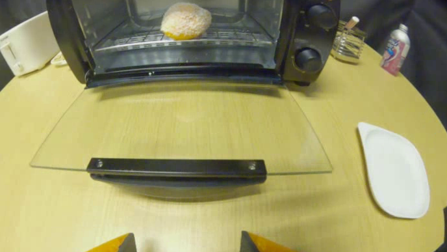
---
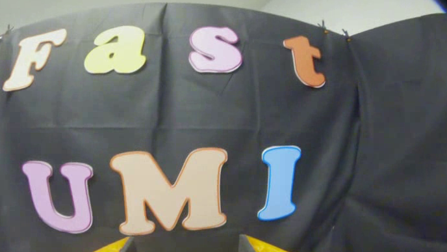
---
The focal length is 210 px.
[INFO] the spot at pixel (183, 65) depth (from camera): 68.7 cm
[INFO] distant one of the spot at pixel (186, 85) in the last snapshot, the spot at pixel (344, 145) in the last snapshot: the spot at pixel (344, 145) in the last snapshot
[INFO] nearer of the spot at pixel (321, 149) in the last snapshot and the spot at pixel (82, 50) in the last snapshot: the spot at pixel (82, 50) in the last snapshot
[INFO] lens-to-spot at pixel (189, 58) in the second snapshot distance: 70.5 cm
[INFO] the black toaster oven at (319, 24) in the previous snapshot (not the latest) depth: 19.7 cm
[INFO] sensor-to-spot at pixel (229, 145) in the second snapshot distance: 67.3 cm
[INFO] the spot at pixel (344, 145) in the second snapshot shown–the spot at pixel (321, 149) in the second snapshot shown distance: 14.1 cm
